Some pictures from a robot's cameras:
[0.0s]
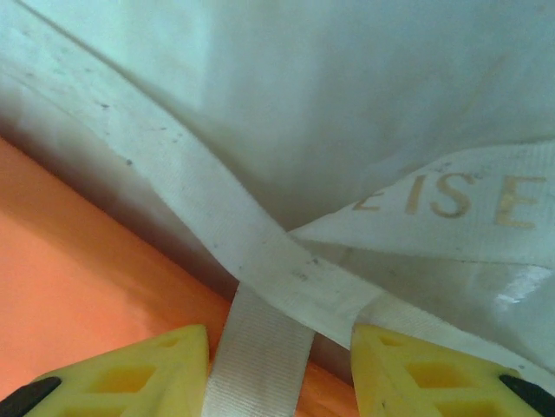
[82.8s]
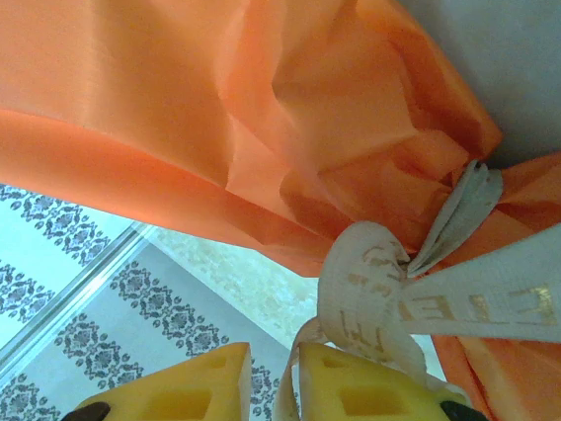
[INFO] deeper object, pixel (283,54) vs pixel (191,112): Pixel (191,112)
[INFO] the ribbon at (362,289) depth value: 8 cm
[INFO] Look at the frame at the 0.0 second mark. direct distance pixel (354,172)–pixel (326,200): 1 cm
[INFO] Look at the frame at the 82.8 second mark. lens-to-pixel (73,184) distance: 13 cm
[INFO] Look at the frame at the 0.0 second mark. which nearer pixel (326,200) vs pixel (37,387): Pixel (37,387)
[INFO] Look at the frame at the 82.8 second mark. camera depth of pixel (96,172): 13 cm
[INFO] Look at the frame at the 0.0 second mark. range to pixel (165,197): 11 cm
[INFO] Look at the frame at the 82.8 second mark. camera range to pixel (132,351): 69 cm
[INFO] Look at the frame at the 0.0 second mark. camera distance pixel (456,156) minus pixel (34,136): -4 cm
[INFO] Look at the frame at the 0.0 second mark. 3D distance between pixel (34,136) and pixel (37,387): 9 cm
